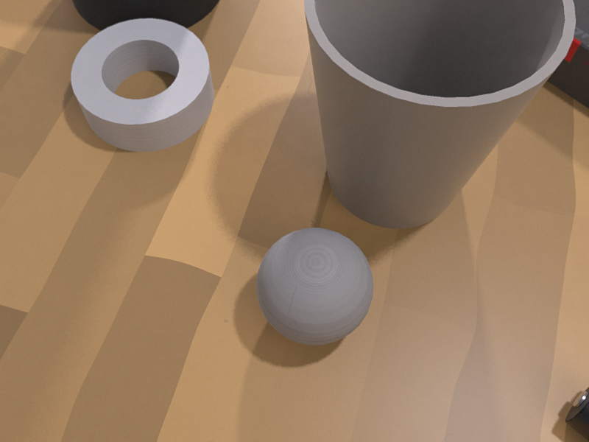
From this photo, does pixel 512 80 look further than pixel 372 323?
No

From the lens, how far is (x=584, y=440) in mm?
212

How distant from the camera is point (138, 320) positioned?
0.23 m

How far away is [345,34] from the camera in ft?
0.72

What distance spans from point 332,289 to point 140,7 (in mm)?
162

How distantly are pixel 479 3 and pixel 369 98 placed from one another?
0.07 meters

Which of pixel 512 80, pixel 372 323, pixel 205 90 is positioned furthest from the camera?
pixel 205 90

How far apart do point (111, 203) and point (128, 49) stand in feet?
0.23

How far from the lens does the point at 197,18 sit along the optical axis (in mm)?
298

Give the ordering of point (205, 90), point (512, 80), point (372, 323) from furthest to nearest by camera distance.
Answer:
point (205, 90) > point (372, 323) > point (512, 80)

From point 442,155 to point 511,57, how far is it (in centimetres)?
4.9

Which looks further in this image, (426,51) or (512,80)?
(426,51)

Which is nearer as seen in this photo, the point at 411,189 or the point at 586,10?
the point at 411,189

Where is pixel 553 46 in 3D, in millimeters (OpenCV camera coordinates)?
(73, -49, 179)

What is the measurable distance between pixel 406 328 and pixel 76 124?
0.530 feet

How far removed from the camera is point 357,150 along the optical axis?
0.661ft

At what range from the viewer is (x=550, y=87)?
282mm

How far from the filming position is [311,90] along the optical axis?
0.920 feet

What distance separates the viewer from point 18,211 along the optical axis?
251 mm

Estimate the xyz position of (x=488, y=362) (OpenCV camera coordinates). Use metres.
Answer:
(0.069, 0.050, 0.224)

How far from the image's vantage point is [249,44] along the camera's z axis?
29.3cm

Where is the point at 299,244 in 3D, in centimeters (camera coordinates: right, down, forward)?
(0.2, 0.7, 20.3)

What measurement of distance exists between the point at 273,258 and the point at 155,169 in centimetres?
8.3
